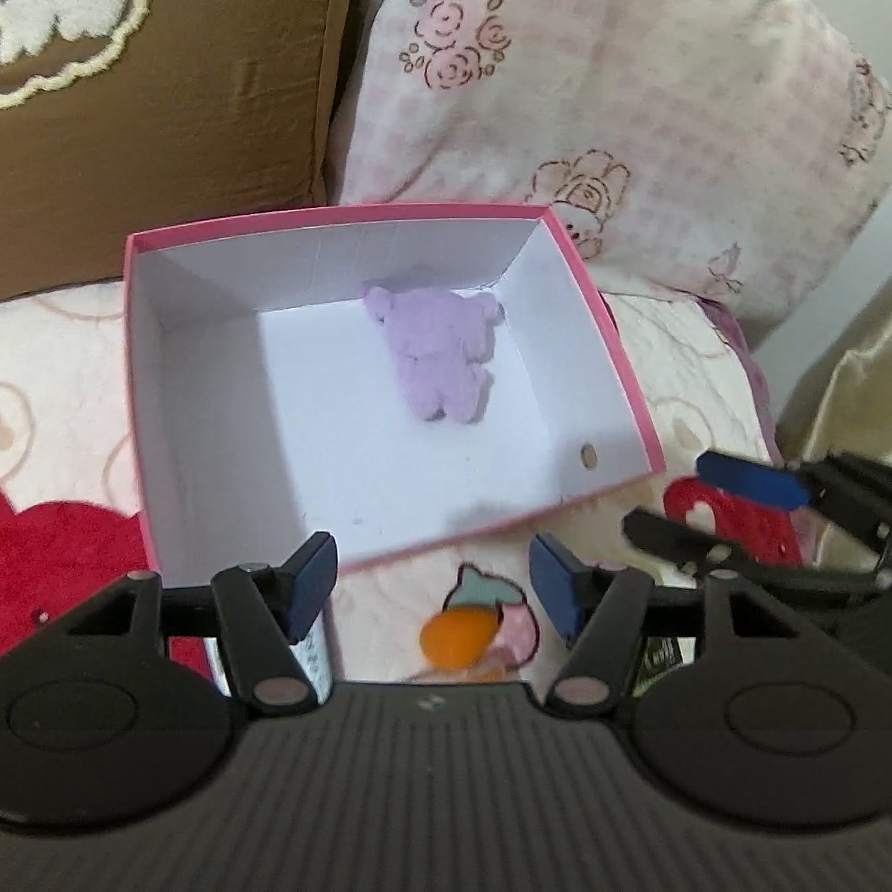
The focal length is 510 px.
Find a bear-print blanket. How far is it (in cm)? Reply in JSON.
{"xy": [5, 472], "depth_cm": 26.0}
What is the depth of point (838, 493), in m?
0.160
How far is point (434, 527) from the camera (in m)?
0.341
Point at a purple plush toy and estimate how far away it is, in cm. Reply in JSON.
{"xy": [436, 329], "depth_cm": 36.1}
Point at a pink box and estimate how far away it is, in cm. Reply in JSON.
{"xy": [276, 429], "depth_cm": 33.1}
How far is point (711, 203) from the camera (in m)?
0.394
